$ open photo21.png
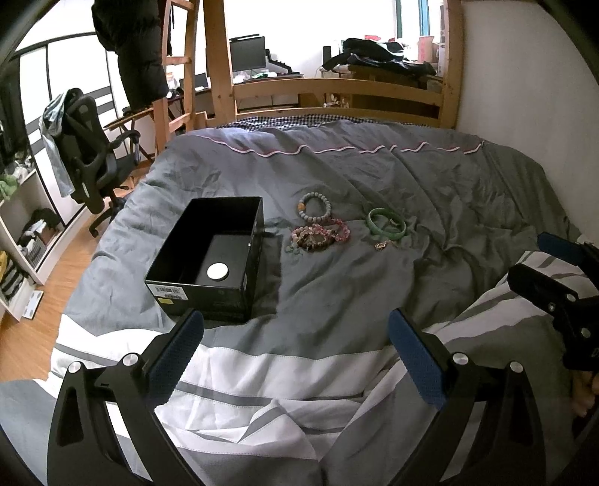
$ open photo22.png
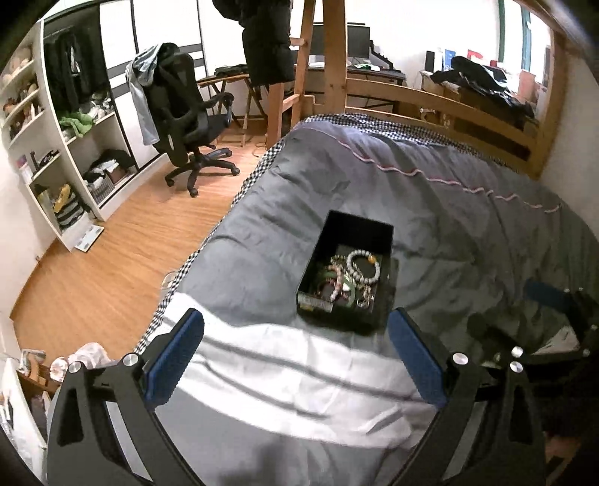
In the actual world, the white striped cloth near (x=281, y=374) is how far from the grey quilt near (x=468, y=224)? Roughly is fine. Approximately 0.50 m.
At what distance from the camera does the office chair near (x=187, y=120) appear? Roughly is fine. Approximately 1.14 m.
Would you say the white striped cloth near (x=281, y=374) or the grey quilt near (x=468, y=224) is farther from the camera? The grey quilt.
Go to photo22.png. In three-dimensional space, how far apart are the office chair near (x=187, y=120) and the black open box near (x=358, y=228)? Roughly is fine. Approximately 1.31 m.
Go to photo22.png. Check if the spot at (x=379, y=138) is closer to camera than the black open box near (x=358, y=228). No.
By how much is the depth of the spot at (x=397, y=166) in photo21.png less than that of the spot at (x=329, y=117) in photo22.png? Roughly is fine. 0.42 m.
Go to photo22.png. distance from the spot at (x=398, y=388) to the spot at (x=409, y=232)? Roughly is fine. Approximately 0.31 m.
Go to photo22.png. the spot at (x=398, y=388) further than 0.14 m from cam Yes.
